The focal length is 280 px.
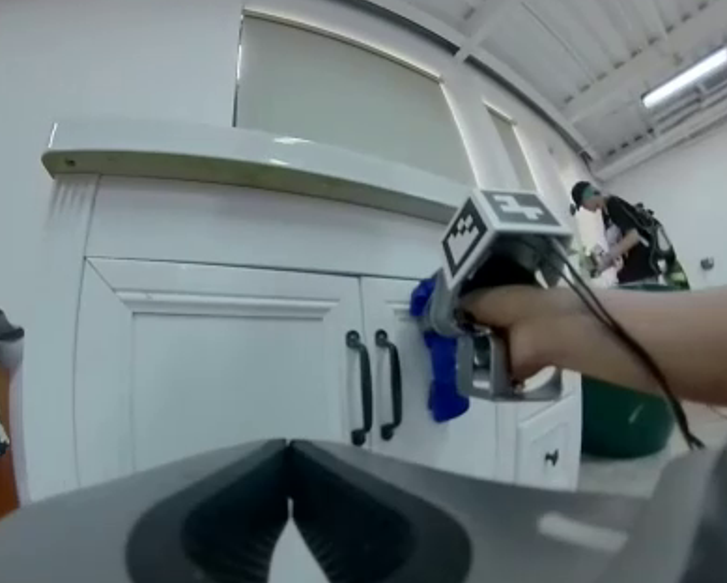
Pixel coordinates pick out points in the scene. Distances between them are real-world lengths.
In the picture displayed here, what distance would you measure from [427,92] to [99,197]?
227.2cm

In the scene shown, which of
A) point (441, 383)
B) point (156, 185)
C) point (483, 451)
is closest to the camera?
point (156, 185)

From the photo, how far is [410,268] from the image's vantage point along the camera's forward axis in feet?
1.25

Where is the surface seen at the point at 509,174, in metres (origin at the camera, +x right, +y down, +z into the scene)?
(0.982, -0.749, 1.794)

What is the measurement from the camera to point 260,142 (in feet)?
0.85

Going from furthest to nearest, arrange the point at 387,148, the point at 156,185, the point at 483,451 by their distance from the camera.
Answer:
the point at 387,148
the point at 483,451
the point at 156,185

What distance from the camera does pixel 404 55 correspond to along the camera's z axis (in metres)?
1.82

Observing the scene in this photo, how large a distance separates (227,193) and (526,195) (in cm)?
28.0

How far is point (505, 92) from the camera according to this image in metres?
2.40

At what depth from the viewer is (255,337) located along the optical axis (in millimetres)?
251

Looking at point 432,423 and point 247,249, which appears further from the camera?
point 432,423

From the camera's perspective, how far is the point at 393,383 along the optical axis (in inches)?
12.18

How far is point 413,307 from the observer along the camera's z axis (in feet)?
1.14

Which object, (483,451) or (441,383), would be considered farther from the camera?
(483,451)

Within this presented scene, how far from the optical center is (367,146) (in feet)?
4.40

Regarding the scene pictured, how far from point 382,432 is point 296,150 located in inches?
12.72

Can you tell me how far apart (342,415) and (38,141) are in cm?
112.8

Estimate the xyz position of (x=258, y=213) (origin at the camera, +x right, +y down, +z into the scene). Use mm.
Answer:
(-108, -84, 278)

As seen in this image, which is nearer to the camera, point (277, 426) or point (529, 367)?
point (529, 367)

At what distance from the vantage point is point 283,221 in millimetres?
293

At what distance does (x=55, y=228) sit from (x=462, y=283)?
36.2cm

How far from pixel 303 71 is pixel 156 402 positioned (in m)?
1.69

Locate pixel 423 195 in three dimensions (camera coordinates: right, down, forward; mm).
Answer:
(81, -125, 373)
